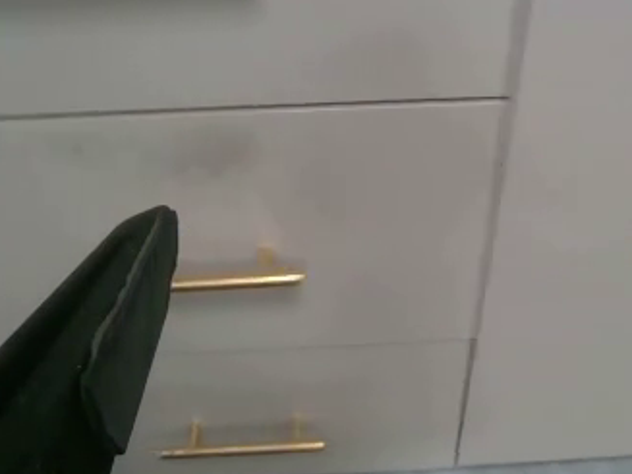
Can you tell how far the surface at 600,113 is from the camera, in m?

0.380 m.

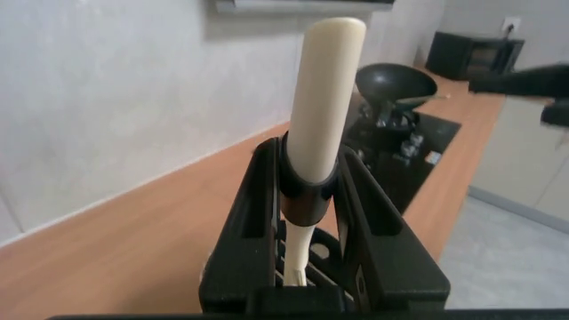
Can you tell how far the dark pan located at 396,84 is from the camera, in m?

1.031 m.

